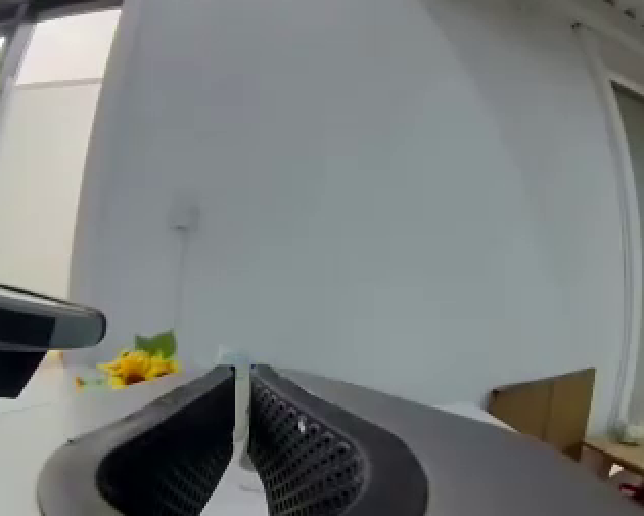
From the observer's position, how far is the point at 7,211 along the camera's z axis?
98.7 centimetres

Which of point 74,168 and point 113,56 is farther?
point 74,168

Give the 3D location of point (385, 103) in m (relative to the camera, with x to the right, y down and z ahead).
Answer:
(0.236, -0.516, 0.999)

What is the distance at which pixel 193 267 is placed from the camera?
0.875 meters

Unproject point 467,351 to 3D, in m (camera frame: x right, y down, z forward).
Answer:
(0.491, 0.312, 1.039)

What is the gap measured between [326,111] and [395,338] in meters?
0.756

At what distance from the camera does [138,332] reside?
0.838 metres

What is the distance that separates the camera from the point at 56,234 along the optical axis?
3.410 ft

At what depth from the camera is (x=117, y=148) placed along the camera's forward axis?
82.2cm

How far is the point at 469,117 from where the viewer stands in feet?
3.487

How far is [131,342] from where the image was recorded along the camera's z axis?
831 millimetres

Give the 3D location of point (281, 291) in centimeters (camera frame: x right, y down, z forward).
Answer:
(-11.9, 10.2, 92.4)

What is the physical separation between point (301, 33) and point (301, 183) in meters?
0.570

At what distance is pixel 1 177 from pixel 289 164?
58.72 inches

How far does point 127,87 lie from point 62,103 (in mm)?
638

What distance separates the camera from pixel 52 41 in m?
1.016

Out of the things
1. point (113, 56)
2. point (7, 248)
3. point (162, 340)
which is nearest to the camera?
point (162, 340)

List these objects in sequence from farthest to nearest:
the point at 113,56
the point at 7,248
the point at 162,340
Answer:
the point at 7,248, the point at 113,56, the point at 162,340

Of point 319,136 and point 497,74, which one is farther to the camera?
point 497,74

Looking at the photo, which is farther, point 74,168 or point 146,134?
point 74,168

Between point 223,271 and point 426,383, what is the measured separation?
2.433 feet

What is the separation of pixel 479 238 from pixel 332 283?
1.751 feet

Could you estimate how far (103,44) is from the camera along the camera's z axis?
1066mm
